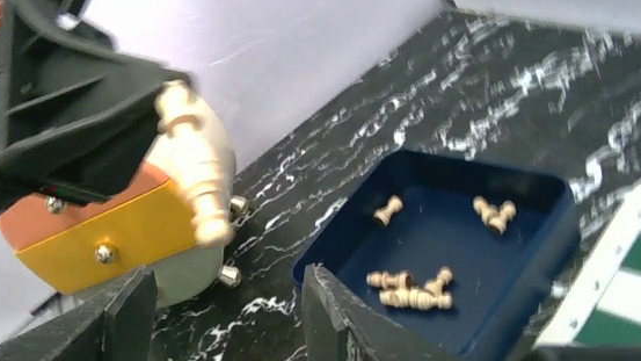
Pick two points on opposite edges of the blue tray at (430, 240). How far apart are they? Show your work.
Physical size ≈ 19.5 cm
Edges: (351, 197), (549, 285)
Size in the image = sqrt((549 - 351)^2 + (285 - 197)^2) = 217 px
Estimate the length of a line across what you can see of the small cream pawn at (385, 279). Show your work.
Physical size ≈ 4.3 cm
Edges: (366, 280), (412, 279)
Size in the image = sqrt((412 - 366)^2 + (280 - 279)^2) = 46 px
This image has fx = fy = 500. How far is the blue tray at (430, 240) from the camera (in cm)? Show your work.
Distance = focal length * physical size / size in the image = 500 * 19.5 / 217 = 44.9 cm
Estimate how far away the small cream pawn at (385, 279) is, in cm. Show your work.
Distance = focal length * physical size / size in the image = 500 * 4.3 / 46 = 46.7 cm
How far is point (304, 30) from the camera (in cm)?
75.6
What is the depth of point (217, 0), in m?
0.69
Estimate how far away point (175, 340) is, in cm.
58.6
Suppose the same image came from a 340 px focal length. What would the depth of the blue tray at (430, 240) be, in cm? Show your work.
Distance = focal length * physical size / size in the image = 340 * 19.5 / 217 = 30.6 cm
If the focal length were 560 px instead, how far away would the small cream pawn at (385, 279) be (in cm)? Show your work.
Distance = focal length * physical size / size in the image = 560 * 4.3 / 46 = 52.3 cm
